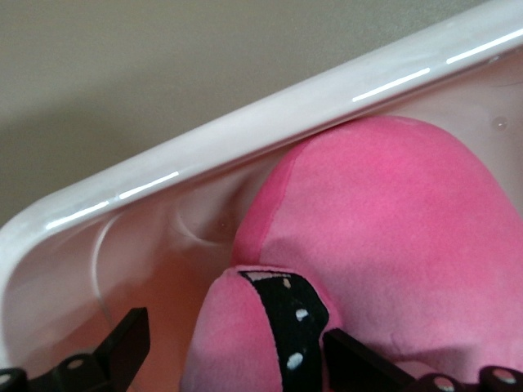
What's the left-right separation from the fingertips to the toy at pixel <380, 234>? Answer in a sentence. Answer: The lateral offset of the toy at pixel <380, 234> from the gripper fingertips is 0.059m to the right.
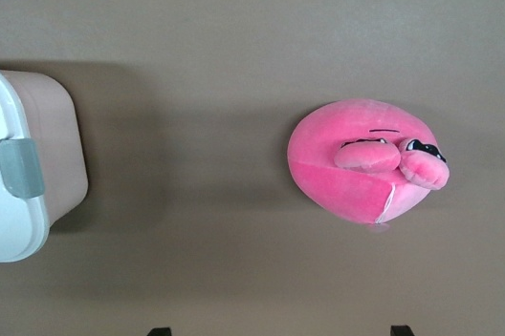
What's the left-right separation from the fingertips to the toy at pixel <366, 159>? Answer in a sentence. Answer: The lateral offset of the toy at pixel <366, 159> from the gripper fingertips is 0.066m to the right.
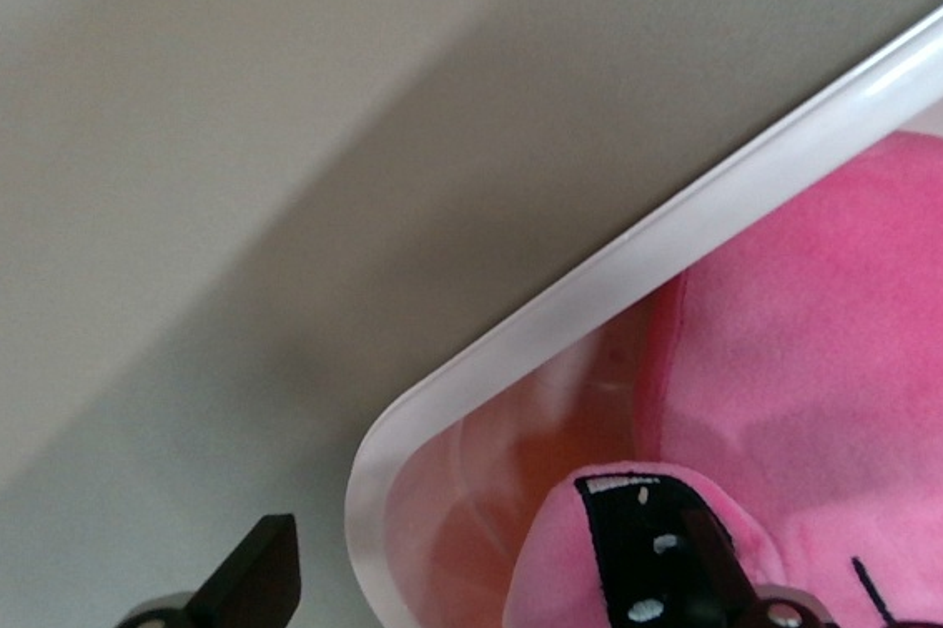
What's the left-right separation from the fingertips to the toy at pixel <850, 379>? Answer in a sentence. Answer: The lateral offset of the toy at pixel <850, 379> from the gripper fingertips is 0.102m to the right.
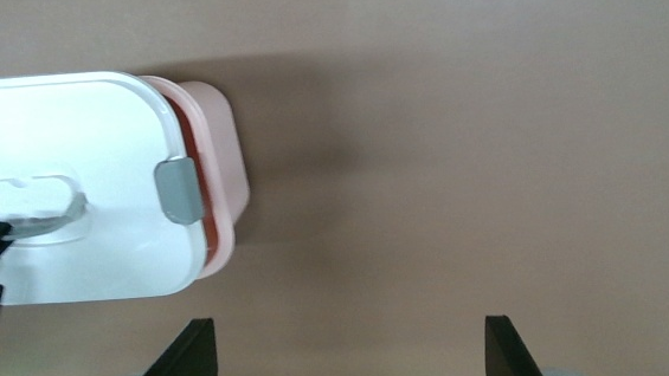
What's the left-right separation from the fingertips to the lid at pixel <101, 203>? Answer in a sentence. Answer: The lateral offset of the lid at pixel <101, 203> from the gripper fingertips is 0.260m to the left.
